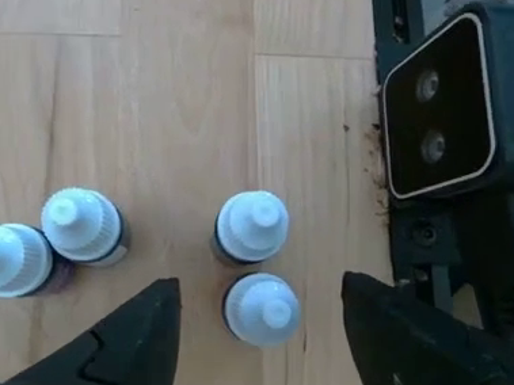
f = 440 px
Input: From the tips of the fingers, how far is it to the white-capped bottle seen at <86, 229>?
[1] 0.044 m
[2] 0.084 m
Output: 1
